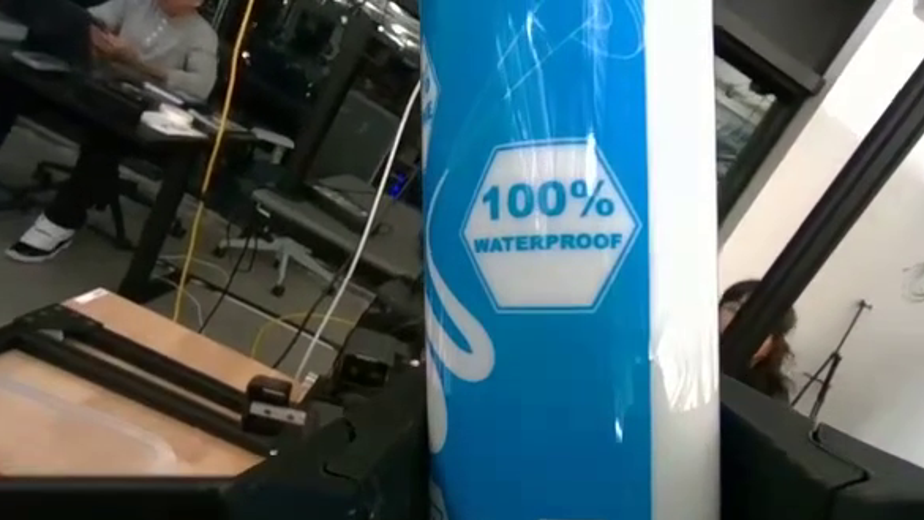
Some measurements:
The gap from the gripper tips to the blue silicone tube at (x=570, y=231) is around 5.3 centimetres.
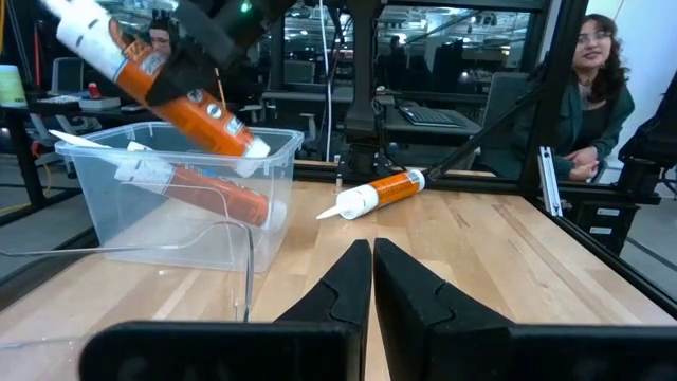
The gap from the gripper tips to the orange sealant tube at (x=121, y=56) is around 35.5 centimetres.
